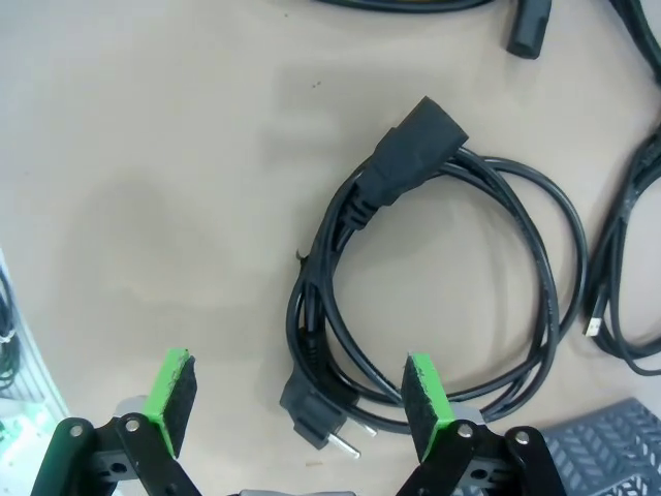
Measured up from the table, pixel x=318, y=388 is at 31 millimeters.
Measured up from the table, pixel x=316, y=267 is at 19 millimeters.
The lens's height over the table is 176 millimeters.
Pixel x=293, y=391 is 22 millimeters above the table.
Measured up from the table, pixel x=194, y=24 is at 0 millimeters.
